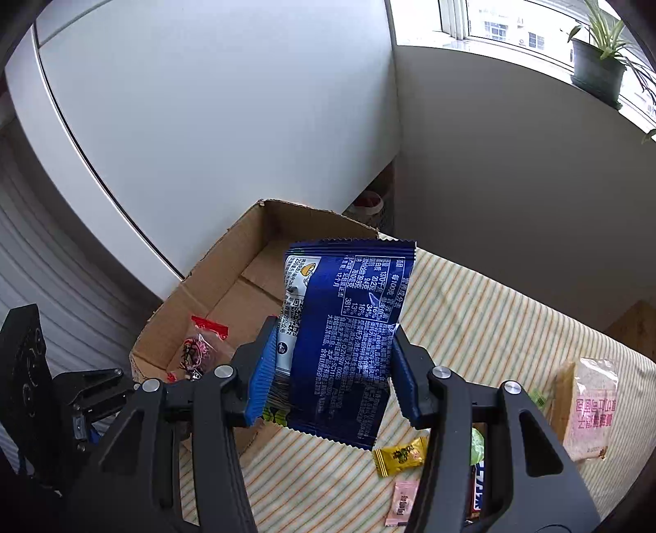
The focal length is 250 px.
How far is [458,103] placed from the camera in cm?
44.6

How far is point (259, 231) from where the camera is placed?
1.038ft

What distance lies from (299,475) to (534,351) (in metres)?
0.257

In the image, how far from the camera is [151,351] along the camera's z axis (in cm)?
22.1

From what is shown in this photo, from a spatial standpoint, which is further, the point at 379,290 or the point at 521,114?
the point at 521,114

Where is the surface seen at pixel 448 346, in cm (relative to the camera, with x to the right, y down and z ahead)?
(11.4, 8.4, 21.3)

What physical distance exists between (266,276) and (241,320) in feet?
0.202

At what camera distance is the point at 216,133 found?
0.252 m

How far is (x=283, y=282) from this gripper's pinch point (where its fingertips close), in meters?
0.171

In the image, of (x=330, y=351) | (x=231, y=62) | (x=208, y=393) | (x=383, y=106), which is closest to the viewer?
(x=208, y=393)

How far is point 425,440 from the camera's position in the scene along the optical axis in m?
0.165

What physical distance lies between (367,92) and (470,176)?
1.125 feet

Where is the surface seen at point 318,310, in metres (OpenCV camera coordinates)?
(-0.005, 0.021, 0.105)

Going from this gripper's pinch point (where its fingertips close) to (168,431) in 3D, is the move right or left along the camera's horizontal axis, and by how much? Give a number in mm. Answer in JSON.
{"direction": "left", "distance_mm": 50}

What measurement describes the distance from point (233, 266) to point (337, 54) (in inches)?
15.18

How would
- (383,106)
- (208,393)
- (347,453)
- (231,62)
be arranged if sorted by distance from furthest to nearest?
(383,106) → (231,62) → (347,453) → (208,393)

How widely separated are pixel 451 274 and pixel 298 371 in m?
0.220

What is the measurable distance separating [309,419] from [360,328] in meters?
0.048

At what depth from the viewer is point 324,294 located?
0.107m

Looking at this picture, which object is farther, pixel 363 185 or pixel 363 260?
pixel 363 185

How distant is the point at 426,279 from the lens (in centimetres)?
26.1

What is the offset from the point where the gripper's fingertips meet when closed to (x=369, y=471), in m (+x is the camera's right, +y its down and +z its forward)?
(0.033, 0.145, 0.028)

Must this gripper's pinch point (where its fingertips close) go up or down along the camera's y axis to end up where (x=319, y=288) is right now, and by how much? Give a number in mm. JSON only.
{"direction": "up", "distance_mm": 24}

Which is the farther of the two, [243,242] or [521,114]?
[521,114]

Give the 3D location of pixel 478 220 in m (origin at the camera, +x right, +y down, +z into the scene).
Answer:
(0.435, -0.114, 0.643)

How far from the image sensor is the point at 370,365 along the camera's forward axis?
0.094 m

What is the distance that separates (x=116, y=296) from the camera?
31.5cm
